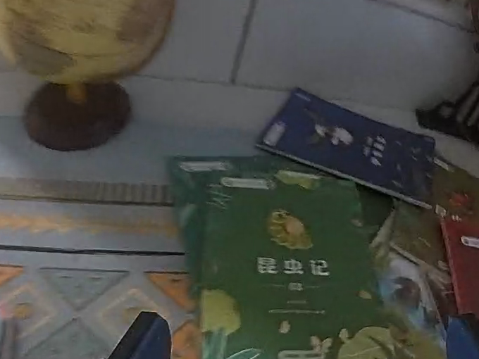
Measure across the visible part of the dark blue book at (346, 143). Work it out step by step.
Actual size: about 22.3 cm
Opposite edges: (274, 117), (432, 174)
Size in the image = sqrt((432 - 274)^2 + (174 - 117)^2) = 168 px
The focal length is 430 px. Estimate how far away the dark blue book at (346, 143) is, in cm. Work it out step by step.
Distance from the camera = focal length * actual size / size in the image = 430 * 22.3 / 168 = 57.1 cm
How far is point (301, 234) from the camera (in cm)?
43.3
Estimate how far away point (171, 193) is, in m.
0.44
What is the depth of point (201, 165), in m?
0.47
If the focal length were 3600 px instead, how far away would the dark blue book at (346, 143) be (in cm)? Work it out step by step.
Distance from the camera = focal length * actual size / size in the image = 3600 * 22.3 / 168 = 477.9 cm
